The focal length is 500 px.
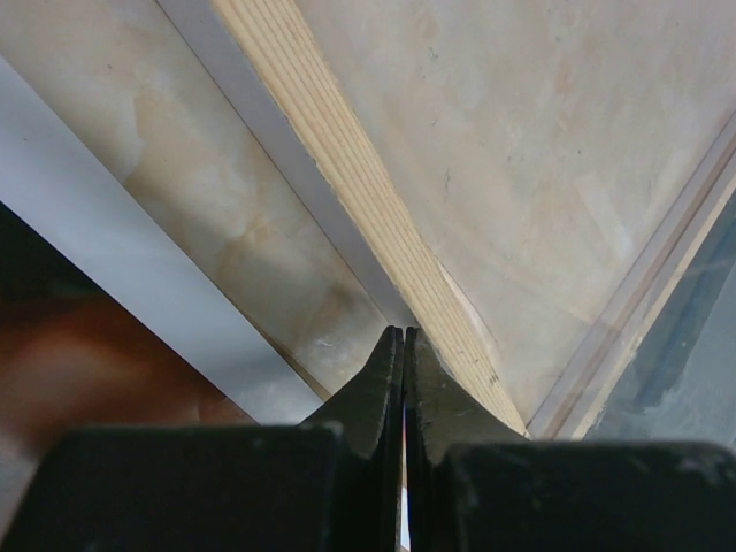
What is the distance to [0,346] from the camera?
9.6 centimetres

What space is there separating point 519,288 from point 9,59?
0.181m

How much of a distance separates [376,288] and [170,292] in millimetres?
63

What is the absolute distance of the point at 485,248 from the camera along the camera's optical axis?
0.189 meters

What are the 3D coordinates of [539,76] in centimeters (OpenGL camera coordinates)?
(6.4, 7.4, -17.9)

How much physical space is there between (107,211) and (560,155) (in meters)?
0.172

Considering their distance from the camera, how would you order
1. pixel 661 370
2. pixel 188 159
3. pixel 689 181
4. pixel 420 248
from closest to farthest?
pixel 188 159 < pixel 420 248 < pixel 689 181 < pixel 661 370

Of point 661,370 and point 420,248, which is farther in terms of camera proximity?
point 661,370

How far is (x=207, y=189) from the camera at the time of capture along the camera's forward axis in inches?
4.53

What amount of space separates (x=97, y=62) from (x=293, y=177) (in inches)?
1.86

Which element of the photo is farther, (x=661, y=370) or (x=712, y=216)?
(x=661, y=370)

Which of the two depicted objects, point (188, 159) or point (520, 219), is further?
point (520, 219)

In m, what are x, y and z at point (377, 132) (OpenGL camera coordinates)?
(0.003, 0.040, -0.141)

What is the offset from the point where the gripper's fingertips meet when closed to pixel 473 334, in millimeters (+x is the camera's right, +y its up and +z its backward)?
(24, 0, -16)

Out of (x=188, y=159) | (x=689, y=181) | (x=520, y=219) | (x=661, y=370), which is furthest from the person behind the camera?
(x=661, y=370)

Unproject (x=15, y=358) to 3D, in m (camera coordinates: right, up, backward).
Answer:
(-0.066, -0.015, -0.097)

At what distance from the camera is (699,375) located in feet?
1.534

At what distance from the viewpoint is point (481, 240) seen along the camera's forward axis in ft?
0.608

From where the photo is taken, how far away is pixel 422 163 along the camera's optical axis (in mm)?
155

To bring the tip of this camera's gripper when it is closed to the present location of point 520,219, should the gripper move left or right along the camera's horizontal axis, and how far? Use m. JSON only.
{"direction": "right", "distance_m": 0.051}

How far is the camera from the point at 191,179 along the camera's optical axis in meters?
0.112

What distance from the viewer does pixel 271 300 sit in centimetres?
13.4

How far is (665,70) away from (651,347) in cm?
19.8

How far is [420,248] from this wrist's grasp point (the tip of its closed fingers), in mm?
30

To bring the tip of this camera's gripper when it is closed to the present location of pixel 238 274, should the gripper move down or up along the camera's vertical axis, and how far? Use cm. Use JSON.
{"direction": "up", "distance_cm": 2.0}

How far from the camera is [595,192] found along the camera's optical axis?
0.760 ft

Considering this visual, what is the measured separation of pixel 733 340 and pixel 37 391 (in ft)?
2.069
